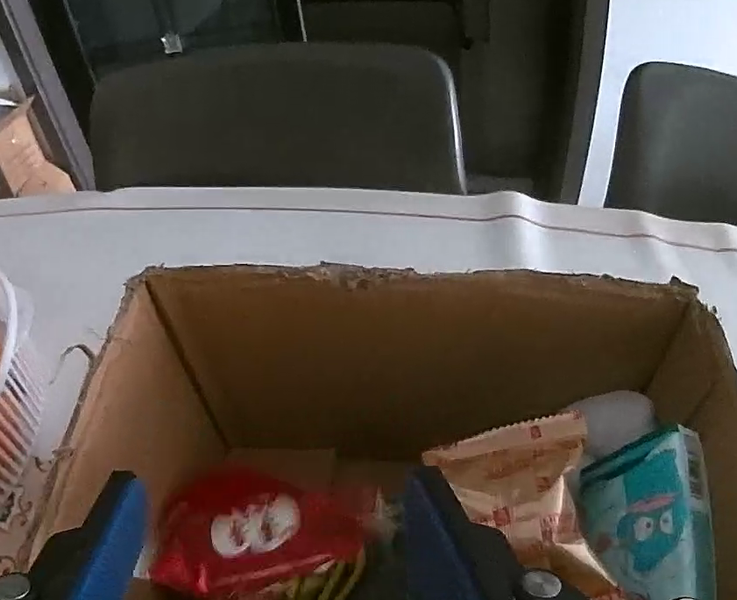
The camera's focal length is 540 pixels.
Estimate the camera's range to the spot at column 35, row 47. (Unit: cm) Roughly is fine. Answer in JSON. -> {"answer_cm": 123}
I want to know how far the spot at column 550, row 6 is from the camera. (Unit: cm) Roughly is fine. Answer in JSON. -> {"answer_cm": 123}
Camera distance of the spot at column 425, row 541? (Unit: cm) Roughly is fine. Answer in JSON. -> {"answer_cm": 10}
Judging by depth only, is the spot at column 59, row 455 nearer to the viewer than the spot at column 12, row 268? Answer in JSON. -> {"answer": true}
